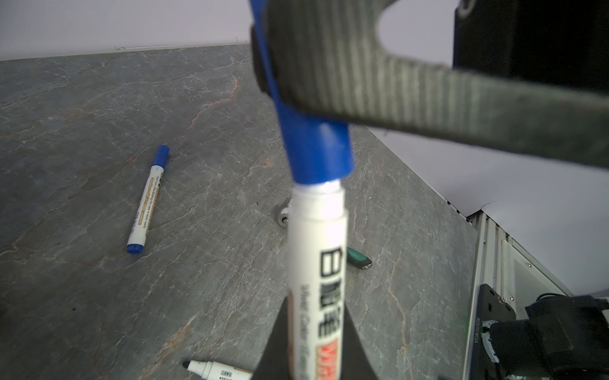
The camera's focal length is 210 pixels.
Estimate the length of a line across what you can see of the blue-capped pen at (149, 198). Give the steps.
True size: about 13.5 cm
Opposite edges: (132, 253), (166, 145)
Size in the image = sqrt((166 - 132)^2 + (253 - 145)^2) = 113 px
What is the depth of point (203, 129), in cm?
34.4
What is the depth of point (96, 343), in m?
0.18
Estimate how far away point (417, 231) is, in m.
0.41
